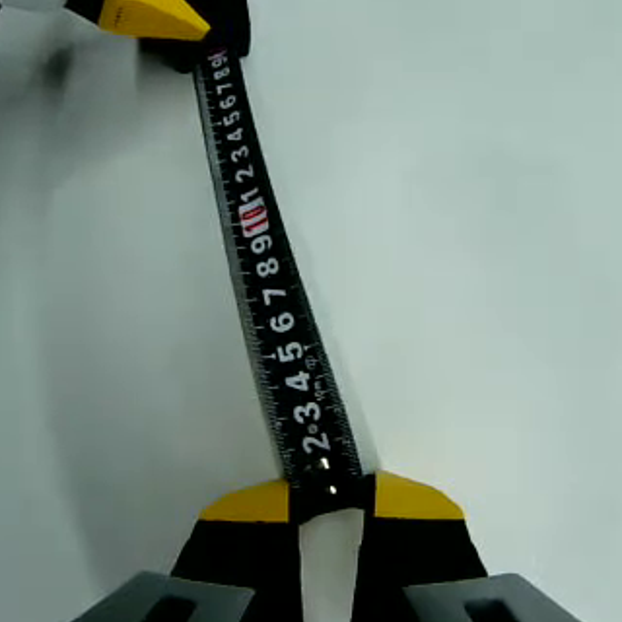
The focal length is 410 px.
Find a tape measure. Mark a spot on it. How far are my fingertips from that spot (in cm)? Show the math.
Where the fingertips would meet: at (348, 460), depth ≈ 12.5 cm
Tape measure: at (311, 430), depth ≈ 10.9 cm
Ahead = object depth − fingertip depth = 10.9 − 12.5 = -1.6 cm
Right of the fingertips ≈ -1.1 cm
Down from the fingertips ≈ -1.7 cm
Straight-line distance = √(ahead² + right² + down²) = √((-1.6)² + (-1.1)² + (-1.7)²) = 2.6 cm
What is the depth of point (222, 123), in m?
0.15
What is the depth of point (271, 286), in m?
0.12
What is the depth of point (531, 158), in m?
0.17
